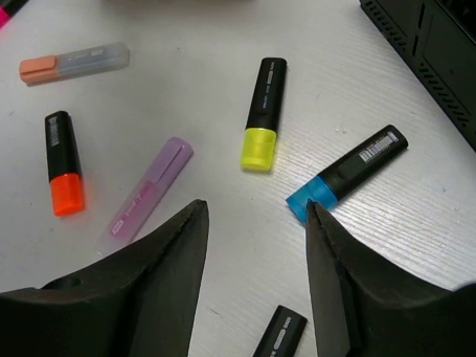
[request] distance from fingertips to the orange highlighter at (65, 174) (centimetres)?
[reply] 28.3
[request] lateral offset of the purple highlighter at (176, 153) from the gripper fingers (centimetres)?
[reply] left: 7.8
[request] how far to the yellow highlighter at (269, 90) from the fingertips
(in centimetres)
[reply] 22.3
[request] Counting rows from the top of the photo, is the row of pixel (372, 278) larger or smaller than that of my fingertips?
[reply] larger
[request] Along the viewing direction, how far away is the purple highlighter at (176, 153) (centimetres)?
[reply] 35.2
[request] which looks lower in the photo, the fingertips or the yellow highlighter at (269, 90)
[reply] the fingertips
